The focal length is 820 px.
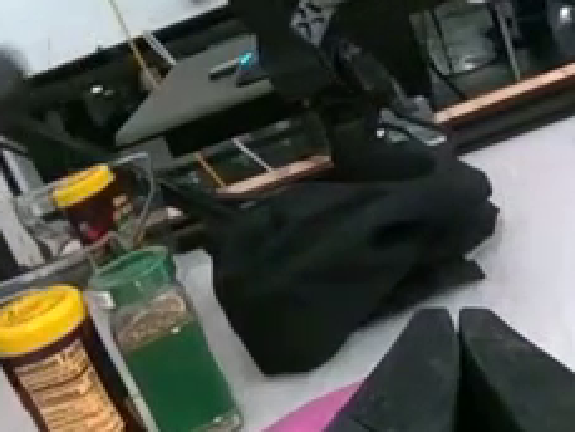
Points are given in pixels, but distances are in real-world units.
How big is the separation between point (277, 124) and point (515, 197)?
0.545 metres

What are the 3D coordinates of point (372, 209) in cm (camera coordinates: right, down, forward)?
(5.3, -0.4, 48.9)

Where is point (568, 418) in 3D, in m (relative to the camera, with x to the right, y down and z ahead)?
(0.025, 0.018, 0.071)

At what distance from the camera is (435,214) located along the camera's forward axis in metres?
0.499

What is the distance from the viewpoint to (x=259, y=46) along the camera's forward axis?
70.0cm

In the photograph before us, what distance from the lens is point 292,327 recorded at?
0.488 metres

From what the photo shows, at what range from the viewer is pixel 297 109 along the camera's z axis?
2.517ft

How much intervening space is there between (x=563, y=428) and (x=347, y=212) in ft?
1.411

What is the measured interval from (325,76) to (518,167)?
7.20 inches

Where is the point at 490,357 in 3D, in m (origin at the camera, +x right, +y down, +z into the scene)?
(0.022, 0.015, 0.087)

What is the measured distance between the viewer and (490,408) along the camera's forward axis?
8.0 cm

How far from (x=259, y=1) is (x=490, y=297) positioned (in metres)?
0.327

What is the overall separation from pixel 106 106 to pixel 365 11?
252.9 centimetres

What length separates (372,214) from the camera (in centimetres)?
48.8

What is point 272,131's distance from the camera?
1089 mm

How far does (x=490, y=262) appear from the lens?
0.528m

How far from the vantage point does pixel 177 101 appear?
125.3 cm
